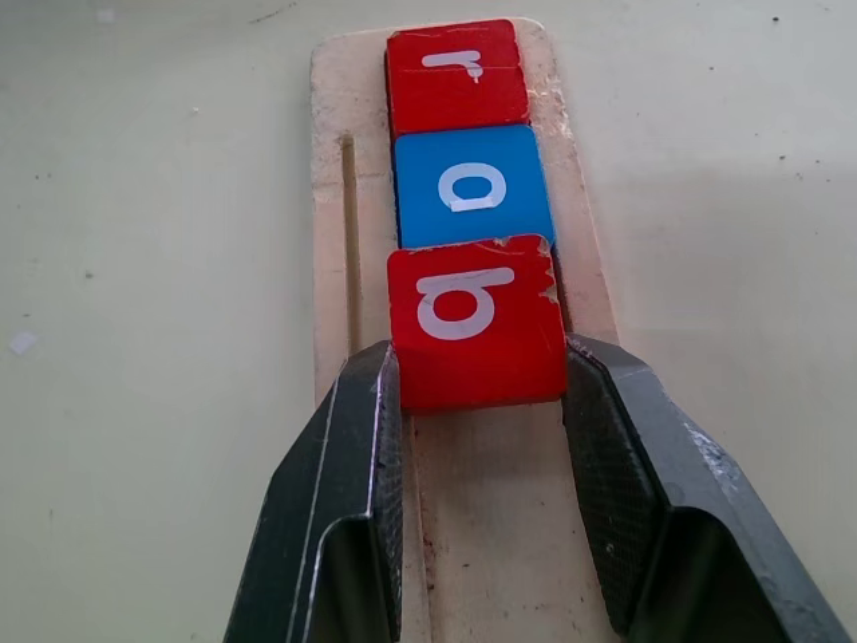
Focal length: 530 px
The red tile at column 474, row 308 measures 3 cm across.
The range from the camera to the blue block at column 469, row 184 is 11 cm.
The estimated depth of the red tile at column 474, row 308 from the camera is 9 cm.
